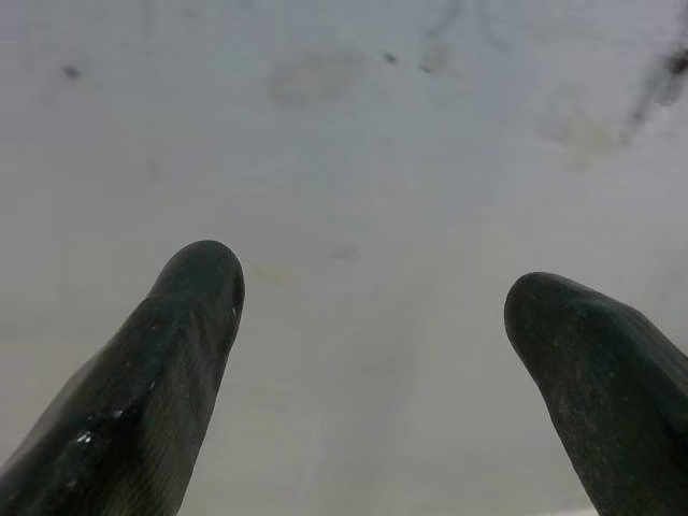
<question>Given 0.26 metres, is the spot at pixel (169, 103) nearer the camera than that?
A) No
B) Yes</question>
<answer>A)</answer>
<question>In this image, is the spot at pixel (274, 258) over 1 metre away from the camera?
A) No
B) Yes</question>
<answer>A)</answer>
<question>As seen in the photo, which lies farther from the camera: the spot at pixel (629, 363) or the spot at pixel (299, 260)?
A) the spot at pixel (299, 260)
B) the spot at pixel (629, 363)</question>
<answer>A)</answer>
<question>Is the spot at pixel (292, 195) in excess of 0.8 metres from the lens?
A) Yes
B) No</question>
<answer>B)</answer>
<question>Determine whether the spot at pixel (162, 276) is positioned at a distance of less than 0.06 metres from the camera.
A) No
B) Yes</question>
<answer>A)</answer>
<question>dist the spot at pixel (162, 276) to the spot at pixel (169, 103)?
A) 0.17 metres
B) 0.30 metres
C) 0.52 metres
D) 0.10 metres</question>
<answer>B)</answer>
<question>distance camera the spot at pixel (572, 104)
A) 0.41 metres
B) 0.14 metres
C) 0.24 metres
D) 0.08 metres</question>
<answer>A)</answer>
